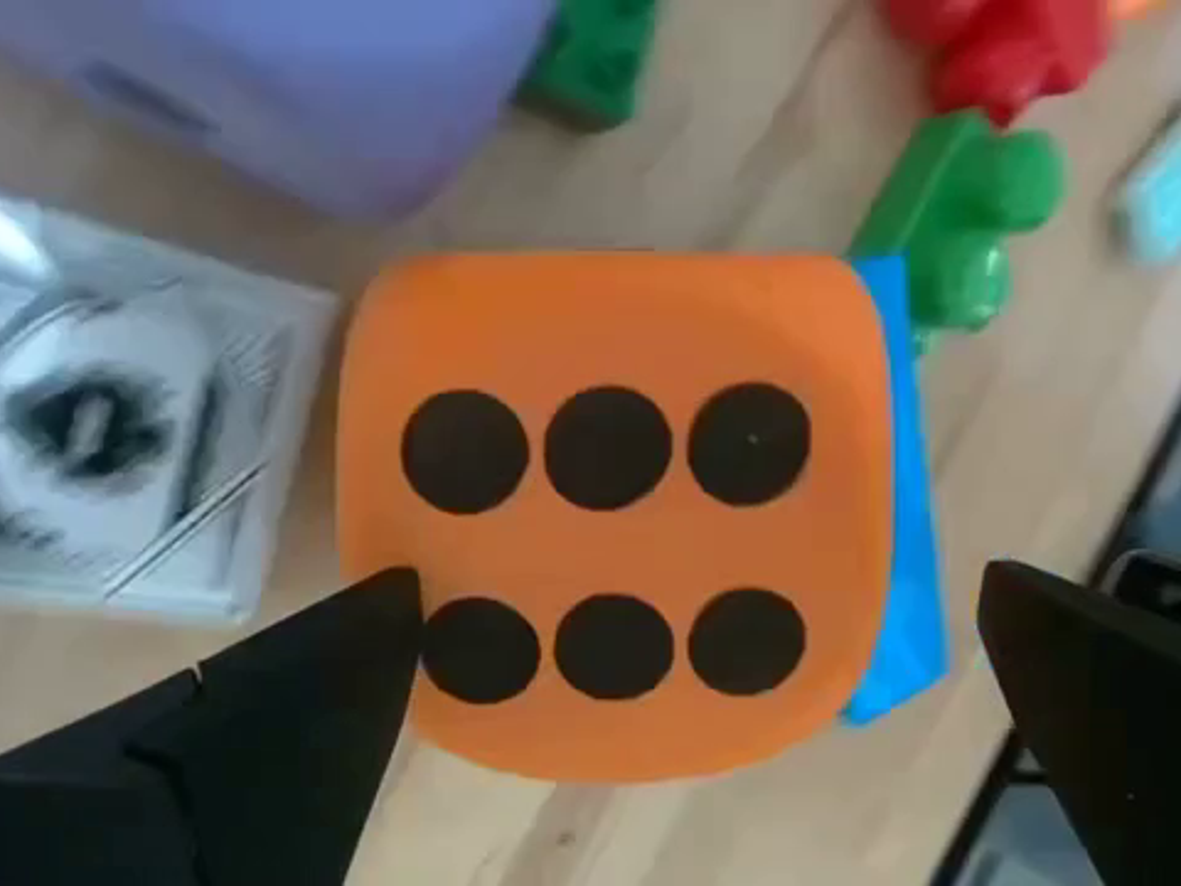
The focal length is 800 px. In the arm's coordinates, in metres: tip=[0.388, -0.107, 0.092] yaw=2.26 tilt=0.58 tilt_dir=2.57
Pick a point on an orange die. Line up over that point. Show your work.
Orange die: at (616, 503)
Where the gripper would land: (695, 590)
Gap right in the picture ≈ -0.009 m
Gap up in the picture ≈ 0.011 m
Picture right, in the arm's axes = (cos(yaw), sin(yaw)) = (cos(2.26), sin(2.26)) = (-0.636, 0.772)
Picture up, in the arm's axes = (-sin(yaw), cos(yaw)) = (-0.772, -0.636)
Move = gap right × picture right + gap up × picture up = -0.009 × (-0.636, 0.772) + 0.011 × (-0.772, -0.636) = (-0.003, -0.014) m
Goal = tip + move = (0.388, -0.107) + (-0.003, -0.014) = (0.385, -0.121) m
Distance to move = √((-0.003)² + (-0.014)²) = 0.014 m
Lined up to begin with (within 0.02 m)? 0.014 < 0.02, so yes
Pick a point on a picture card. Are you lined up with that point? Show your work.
Picture card: at (50, 422)
Where the gripper would land: (695, 590)
Gap right in the picture ≈ -0.076 m
Gap up in the picture ≈ 0.020 m
Picture right, in the arm's axes = (cos(yaw), sin(yaw)) = (cos(2.26), sin(2.26)) = (-0.636, 0.772)
Picture up, in the arm's axes = (-sin(yaw), cos(yaw)) = (-0.772, -0.636)
Move = gap right × picture right + gap up × picture up = -0.076 × (-0.636, 0.772) + 0.020 × (-0.772, -0.636) = (0.033, -0.071) m
Goal = tip + move = (0.388, -0.107) + (0.033, -0.071) = (0.421, -0.178) m
Distance to move = √(0.033² + (-0.071)²) = 0.078 m
Lined up (within 0.02 m)? 0.078 ≥ 0.02, so no
